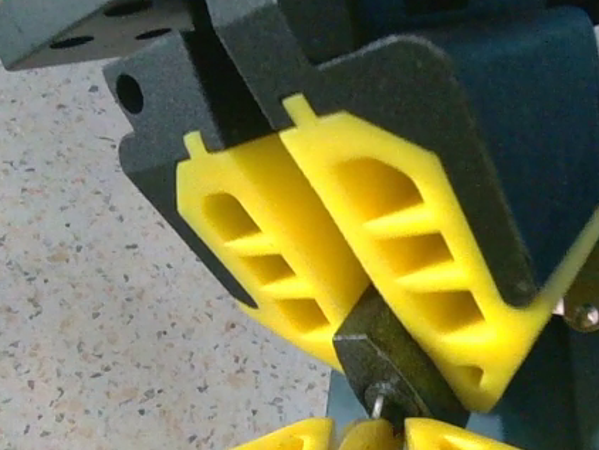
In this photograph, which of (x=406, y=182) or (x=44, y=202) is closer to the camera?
(x=406, y=182)

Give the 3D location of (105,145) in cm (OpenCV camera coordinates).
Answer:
(-7.6, -3.1, 23.1)

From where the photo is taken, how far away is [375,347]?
0.085 meters

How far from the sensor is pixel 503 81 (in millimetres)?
59

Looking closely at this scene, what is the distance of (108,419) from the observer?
0.186 metres

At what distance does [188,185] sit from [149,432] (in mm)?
129

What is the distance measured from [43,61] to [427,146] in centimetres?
6.6

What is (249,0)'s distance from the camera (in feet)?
0.195

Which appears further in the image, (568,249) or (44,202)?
(44,202)

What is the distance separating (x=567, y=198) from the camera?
7.3cm

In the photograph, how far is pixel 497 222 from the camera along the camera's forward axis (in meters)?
0.062

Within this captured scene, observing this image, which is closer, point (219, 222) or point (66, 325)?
point (219, 222)

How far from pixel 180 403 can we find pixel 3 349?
0.058 m

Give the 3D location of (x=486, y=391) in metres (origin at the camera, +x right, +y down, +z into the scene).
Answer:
(0.030, 0.027, 0.087)

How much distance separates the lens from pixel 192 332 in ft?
0.681

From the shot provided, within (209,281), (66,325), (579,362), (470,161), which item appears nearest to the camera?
(470,161)

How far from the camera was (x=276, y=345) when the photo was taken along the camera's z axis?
0.215 m

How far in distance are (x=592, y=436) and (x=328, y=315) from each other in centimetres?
5.6

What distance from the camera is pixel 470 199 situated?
0.061 metres

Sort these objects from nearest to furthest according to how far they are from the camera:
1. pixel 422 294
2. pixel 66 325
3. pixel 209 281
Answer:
pixel 422 294 → pixel 66 325 → pixel 209 281

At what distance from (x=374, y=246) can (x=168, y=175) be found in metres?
0.034

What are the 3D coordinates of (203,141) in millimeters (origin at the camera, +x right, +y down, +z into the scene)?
(-13, -12, 80)

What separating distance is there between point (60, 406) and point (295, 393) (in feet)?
0.259
